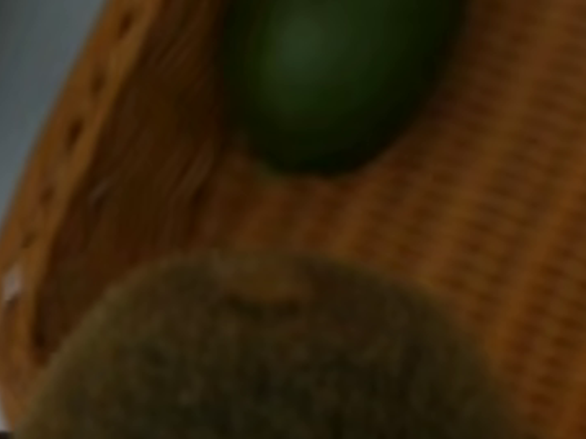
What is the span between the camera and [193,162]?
269mm

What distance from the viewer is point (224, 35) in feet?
0.838

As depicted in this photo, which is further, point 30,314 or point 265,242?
point 265,242

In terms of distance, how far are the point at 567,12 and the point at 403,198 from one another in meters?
0.068

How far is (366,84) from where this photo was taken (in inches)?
9.72

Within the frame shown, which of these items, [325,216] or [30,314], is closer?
[30,314]

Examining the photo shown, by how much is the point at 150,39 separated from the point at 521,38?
0.107m

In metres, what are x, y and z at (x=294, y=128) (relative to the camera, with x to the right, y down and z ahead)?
(0.000, -0.023, 0.253)

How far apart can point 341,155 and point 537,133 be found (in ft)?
0.187

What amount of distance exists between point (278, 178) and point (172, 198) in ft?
0.101

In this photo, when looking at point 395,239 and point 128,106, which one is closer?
point 128,106

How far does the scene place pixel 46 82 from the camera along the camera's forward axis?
29.3 cm

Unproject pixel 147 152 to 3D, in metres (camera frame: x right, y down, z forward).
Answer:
(-0.037, -0.017, 0.250)

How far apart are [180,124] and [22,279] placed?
59mm

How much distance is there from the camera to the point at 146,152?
24.9 centimetres

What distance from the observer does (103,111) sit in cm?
23.1

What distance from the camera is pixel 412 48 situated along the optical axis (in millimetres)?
247

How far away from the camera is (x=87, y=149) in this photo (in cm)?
23.1

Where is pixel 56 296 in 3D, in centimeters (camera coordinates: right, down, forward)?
(-5.8, 1.9, 23.9)

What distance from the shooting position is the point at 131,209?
0.253 meters

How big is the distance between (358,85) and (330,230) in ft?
0.150
